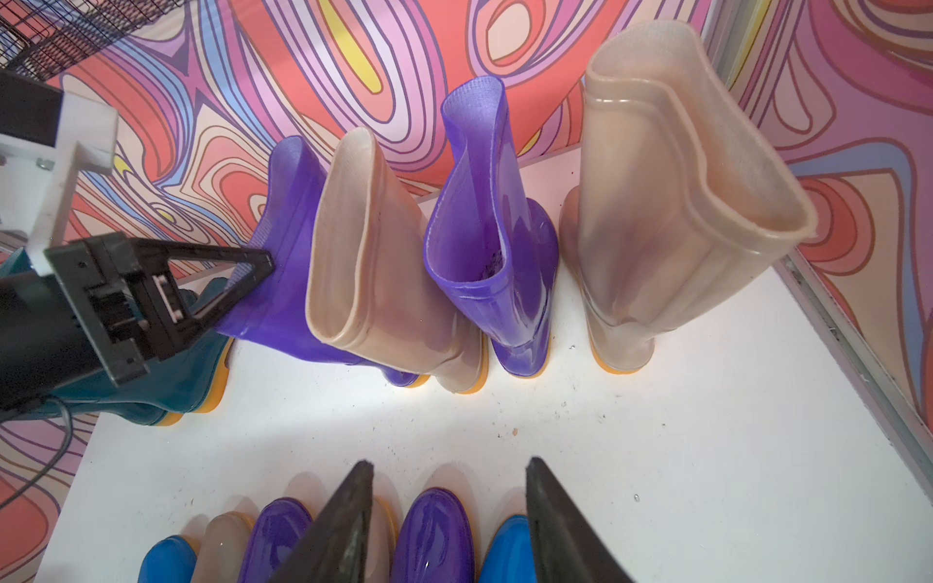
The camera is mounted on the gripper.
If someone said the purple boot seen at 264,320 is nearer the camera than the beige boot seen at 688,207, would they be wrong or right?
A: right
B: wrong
B: wrong
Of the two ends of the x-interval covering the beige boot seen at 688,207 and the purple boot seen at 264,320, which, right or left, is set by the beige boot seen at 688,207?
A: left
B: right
B: right
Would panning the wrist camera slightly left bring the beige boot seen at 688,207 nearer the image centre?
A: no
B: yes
A: no
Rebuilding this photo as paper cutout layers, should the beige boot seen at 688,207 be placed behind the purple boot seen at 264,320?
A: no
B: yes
A: no
